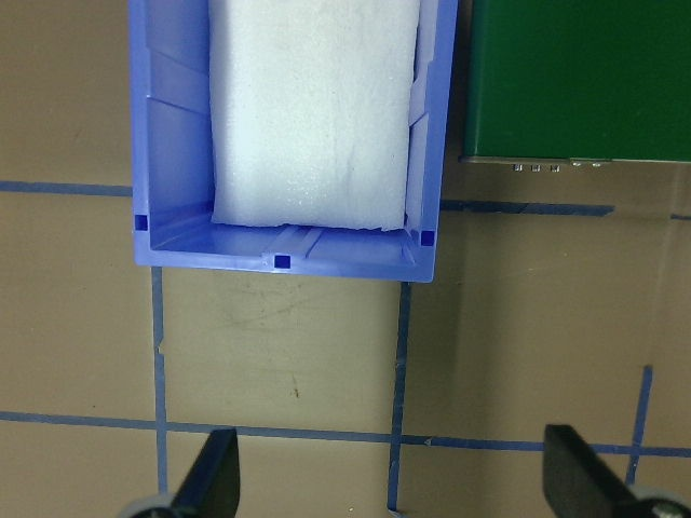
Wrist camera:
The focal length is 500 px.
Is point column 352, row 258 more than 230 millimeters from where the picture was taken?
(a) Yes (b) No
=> (a) Yes
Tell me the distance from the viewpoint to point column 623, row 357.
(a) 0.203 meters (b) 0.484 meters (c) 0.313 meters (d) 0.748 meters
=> (b) 0.484 meters
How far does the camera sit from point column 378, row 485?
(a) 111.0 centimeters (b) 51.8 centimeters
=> (b) 51.8 centimeters
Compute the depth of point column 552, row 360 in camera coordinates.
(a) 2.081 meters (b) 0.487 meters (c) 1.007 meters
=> (b) 0.487 meters
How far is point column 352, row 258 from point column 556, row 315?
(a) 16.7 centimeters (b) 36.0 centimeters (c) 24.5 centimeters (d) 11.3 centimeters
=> (c) 24.5 centimeters
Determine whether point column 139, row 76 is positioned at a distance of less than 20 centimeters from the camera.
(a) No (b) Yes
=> (a) No
